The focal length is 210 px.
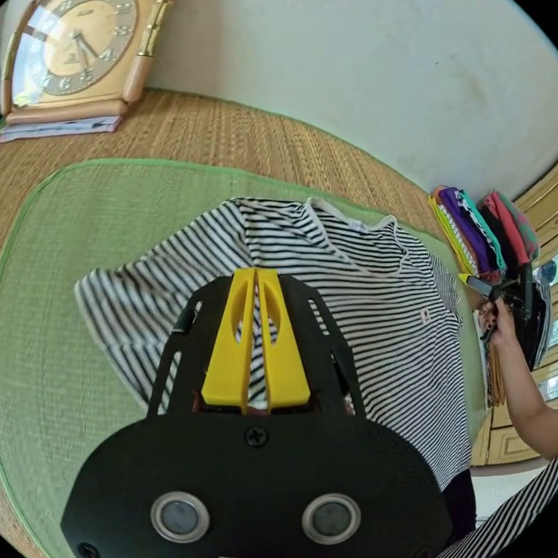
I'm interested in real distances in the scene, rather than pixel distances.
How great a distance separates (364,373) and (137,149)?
42.5cm

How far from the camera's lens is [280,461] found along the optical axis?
42 mm

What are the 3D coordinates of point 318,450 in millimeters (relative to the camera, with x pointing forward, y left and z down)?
(44, -11, 45)

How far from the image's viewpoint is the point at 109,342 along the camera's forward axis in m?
0.136

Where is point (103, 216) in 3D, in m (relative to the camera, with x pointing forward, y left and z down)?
(0.169, 0.186, -0.068)

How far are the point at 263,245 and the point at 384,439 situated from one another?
8.46 inches

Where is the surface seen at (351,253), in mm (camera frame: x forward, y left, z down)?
(307, -110, -38)

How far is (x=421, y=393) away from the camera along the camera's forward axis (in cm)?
27.8

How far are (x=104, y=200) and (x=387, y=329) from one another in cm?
40.9

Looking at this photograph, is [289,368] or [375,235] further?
[375,235]

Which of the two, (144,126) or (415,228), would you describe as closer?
(144,126)

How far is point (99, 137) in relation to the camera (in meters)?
0.192

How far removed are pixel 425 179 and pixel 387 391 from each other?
2.493 ft

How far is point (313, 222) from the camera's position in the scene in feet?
0.906

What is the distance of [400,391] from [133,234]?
40.2 centimetres

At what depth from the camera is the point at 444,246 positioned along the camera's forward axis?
55.9cm

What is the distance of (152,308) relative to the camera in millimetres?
162

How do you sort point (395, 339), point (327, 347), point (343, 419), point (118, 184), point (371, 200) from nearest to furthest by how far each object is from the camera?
point (343, 419)
point (327, 347)
point (118, 184)
point (395, 339)
point (371, 200)

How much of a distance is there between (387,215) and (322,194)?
173 millimetres

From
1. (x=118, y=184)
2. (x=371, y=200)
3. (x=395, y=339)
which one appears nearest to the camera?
(x=118, y=184)

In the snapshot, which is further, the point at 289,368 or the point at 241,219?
the point at 241,219

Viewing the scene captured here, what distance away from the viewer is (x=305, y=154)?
0.362m

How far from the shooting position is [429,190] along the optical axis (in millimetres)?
682
